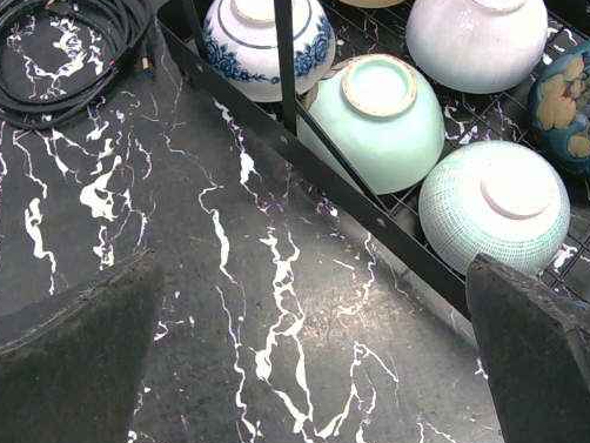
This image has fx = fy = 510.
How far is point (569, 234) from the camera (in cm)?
39.5
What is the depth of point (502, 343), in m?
0.121
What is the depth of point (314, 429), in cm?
35.7
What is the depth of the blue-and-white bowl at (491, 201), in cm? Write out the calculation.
Actual size ≈ 10.3 cm
Edge pixels: (418, 206), (569, 209)
Size in the image = √((569 − 418)² + (209 − 206)²) = 151 px
Distance = focal length × actual size / size in the image = 510 × 10.3 / 151 = 34.8 cm
